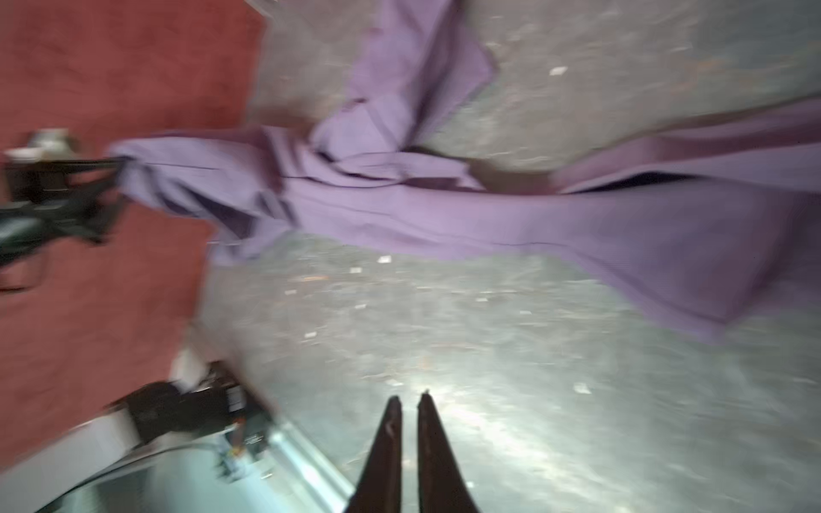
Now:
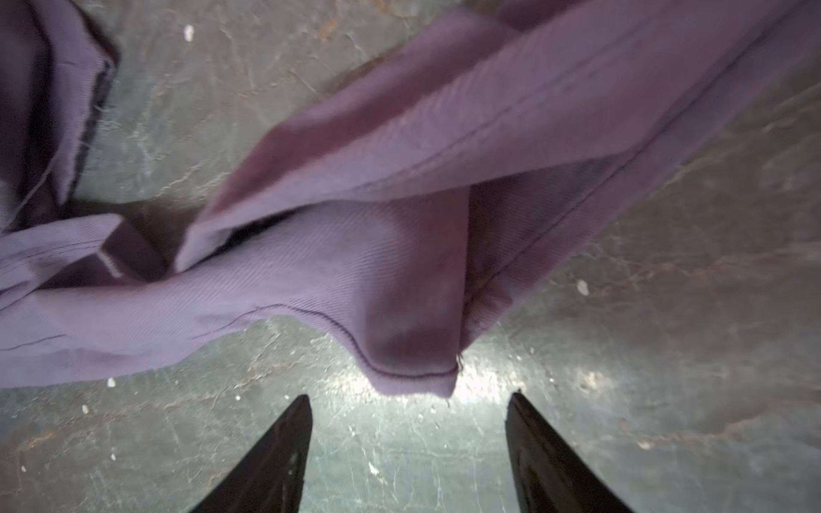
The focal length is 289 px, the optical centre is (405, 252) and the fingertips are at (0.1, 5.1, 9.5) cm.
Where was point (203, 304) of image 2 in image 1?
[547, 220]
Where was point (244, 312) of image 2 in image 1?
[541, 241]
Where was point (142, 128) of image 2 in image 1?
[491, 116]
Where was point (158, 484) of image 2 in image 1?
[386, 335]
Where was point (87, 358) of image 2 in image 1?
[391, 235]
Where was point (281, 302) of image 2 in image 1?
[570, 244]
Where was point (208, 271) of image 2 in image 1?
[581, 198]
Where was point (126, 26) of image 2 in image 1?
[511, 59]
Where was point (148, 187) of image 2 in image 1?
[478, 151]
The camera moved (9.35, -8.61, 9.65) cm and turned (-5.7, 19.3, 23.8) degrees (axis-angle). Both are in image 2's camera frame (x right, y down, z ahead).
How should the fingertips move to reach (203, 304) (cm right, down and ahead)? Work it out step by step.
Match in image 1: (547, 220)
Lens distortion: small
Without the rotation = (547, 220) rotated by (5.7, -19.3, -23.8) degrees = (416, 163)
Parallax in x = 416 − 203 = 213 px
Pixels from centre = 416 − 405 = 11 px
Depth = (focal length × move right − pixels from centre × move ahead) / parallax = (289 × 9.35 − 11 × 9.65) / 213 = (2702.15 − 106.15) / 213 = 2596 / 213 = 12.2 cm
Right of the camera = (x − centre x) × depth / focal length = (203 − 405) × 12.2 / 289 = -8.5 cm
Down from the camera = (y − centre y) × depth / focal length = (304 − 252) × 12.2 / 289 = 2.2 cm
From the fingertips = (right, down, depth) − fingertips = (-8.5, 2.2, 12.2) − (0.1, 5.1, 9.5) = (-8.6, -2.9, 2.7) cm
Between the fingers? no
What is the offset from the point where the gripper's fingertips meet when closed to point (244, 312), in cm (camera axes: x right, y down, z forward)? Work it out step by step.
Match in image 1: (541, 241)
Lens distortion: small
Without the rotation = (541, 241) rotated by (5.7, -19.3, -23.8) degrees = (418, 184)
Parallax in x = 418 − 244 = 174 px
Pixels from centre = 418 − 405 = 13 px
Depth = (focal length × move right − pixels from centre × move ahead) / parallax = (289 × 9.35 − 13 × 9.65) / 174 = (2702.15 − 125.45) / 174 = 2576.7 / 174 = 14.8 cm
Right of the camera ≈ -8.3 cm
Down from the camera ≈ 2.9 cm
From the fingertips = (right, down, depth) − fingertips = (-8.3, 2.9, 14.8) − (0.1, 5.1, 9.5) = (-8.4, -2.2, 5.3) cm
Between the fingers? no
